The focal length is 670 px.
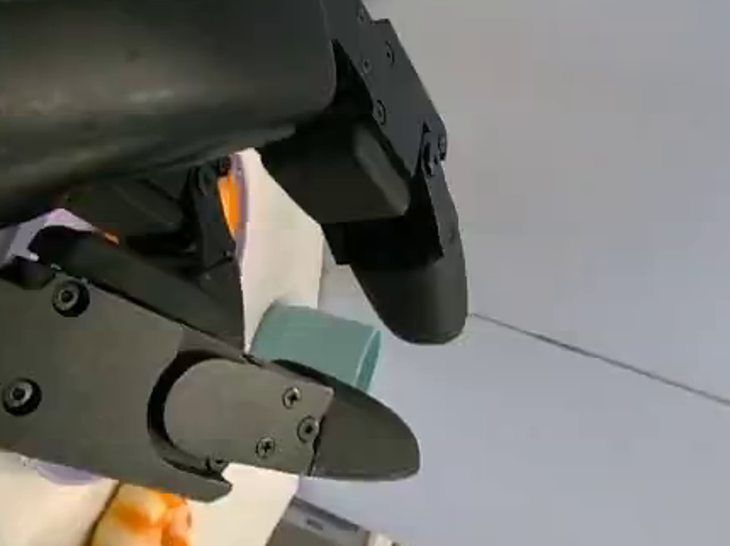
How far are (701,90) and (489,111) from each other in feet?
0.486

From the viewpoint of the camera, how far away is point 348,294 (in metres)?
0.695

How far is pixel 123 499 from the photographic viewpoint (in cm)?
40.7

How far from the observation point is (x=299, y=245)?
614 millimetres

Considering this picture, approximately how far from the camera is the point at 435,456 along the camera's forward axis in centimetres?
74.8

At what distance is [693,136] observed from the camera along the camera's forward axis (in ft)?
1.554

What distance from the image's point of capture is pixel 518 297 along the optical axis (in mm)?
602

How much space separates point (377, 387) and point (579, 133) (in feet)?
1.172

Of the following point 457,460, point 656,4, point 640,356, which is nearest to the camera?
point 656,4

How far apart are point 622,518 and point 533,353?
0.208 meters

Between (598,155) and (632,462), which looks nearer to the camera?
(598,155)

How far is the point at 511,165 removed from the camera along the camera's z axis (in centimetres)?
54.1

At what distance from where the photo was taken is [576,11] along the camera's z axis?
46.4 centimetres

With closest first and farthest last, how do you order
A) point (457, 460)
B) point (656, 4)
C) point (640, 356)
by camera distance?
point (656, 4)
point (640, 356)
point (457, 460)

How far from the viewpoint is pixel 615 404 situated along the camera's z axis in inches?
24.06

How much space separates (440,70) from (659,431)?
37.3 centimetres

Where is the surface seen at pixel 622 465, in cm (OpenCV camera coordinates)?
(24.5, 18.5, 64.0)

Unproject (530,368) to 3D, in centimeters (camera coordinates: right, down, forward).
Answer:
(15.5, 9.1, 63.4)

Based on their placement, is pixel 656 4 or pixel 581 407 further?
pixel 581 407

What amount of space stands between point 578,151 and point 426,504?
47.4 cm

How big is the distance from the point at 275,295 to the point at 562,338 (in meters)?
0.258

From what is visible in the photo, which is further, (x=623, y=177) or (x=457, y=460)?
(x=457, y=460)

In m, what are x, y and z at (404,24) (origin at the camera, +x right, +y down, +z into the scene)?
(0.030, -0.193, 0.519)
